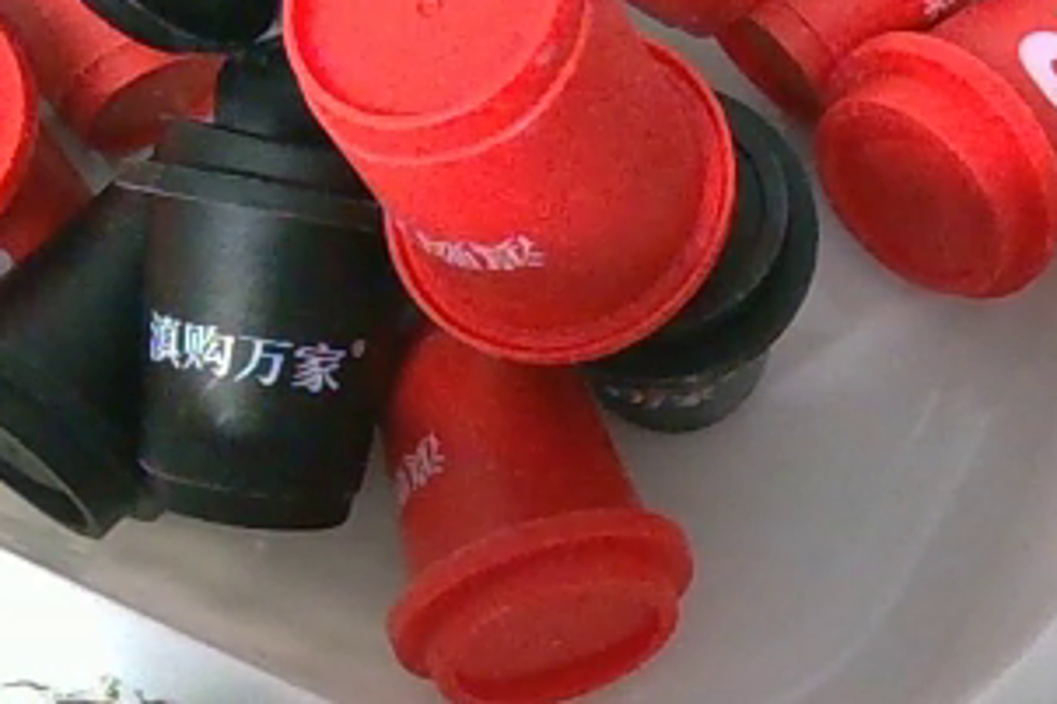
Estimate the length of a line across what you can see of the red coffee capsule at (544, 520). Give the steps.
True span ≈ 2.9 cm
Edges: (405, 523), (660, 518)
Span in pixels = √((660 − 405)² + (523 − 518)²) = 255 px
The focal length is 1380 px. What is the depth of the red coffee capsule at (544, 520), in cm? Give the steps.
Distance from the camera = focal length × true span ÷ span in pixels = 1380 × 2.9 ÷ 255 = 15.7 cm
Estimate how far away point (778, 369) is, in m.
0.19
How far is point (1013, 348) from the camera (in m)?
0.18
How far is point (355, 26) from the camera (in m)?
0.11
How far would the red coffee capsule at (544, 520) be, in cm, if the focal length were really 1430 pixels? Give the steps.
Distance from the camera = focal length × true span ÷ span in pixels = 1430 × 2.9 ÷ 255 = 16.3 cm
